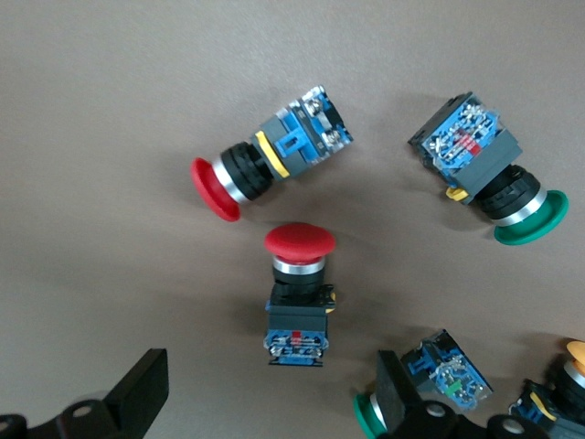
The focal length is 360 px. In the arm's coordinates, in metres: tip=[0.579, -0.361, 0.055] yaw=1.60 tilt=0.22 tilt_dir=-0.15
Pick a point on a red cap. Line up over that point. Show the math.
Red cap: at (216, 197)
Where the gripper would land: (279, 313)
Error right in the picture ≈ -0.029 m
Error up in the picture ≈ 0.069 m
Picture right, in the arm's axes = (cos(yaw), sin(yaw)) = (cos(1.60), sin(1.60)) = (-0.029, 1.000)
Picture up, in the arm's axes = (-sin(yaw), cos(yaw)) = (-1.000, -0.029)
Move = error right × picture right + error up × picture up = -0.029 × (-0.029, 1.000) + 0.069 × (-1.000, -0.029) = (-0.068, -0.031) m
Target = tip + move = (0.579, -0.361) + (-0.068, -0.031) = (0.511, -0.392) m
Distance to move = √((-0.068)² + (-0.031)²) = 0.075 m
Lined up before the move (within 0.02 m)? 0.075 ≥ 0.02, so no
